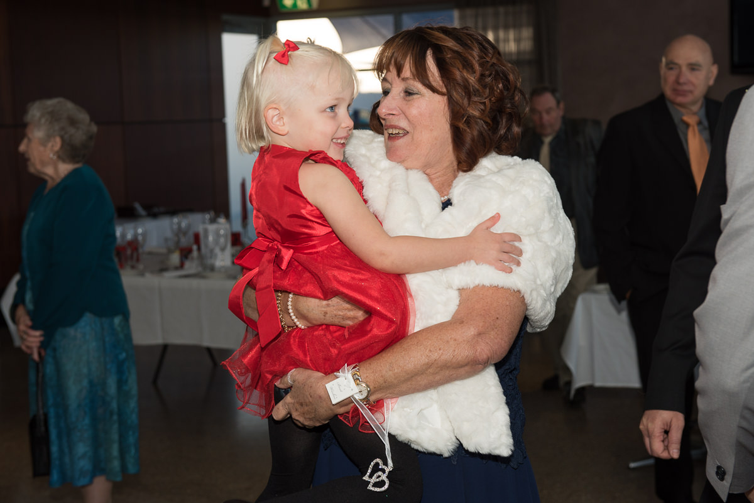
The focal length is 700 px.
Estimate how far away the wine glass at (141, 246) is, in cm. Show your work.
Opposite edges: (137, 224), (140, 268)
Real size ≈ 29.2 cm
Size in the image = √((140 - 137)² + (268 - 224)²) = 44 px
Distance from the camera = focal length × real size / size in the image = 700 × 29.2 / 44 = 464.5 cm
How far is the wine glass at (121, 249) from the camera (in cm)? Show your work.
Opposite edges: (121, 224), (120, 268)
Real size ≈ 29.5 cm
Size in the image = √((121 - 120)² + (268 - 224)²) = 44 px
Distance from the camera = focal length × real size / size in the image = 700 × 29.5 / 44 = 469.3 cm
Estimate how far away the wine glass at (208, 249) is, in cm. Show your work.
Opposite edges: (208, 223), (207, 269)
Real size ≈ 28.9 cm
Size in the image = √((208 - 207)² + (269 - 223)²) = 46 px
Distance from the camera = focal length × real size / size in the image = 700 × 28.9 / 46 = 439.8 cm
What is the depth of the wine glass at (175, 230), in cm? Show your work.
Opposite edges: (174, 215), (176, 249)
Real size ≈ 23.2 cm
Size in the image = √((176 - 174)² + (249 - 215)²) = 34 px
Distance from the camera = focal length × real size / size in the image = 700 × 23.2 / 34 = 477.6 cm
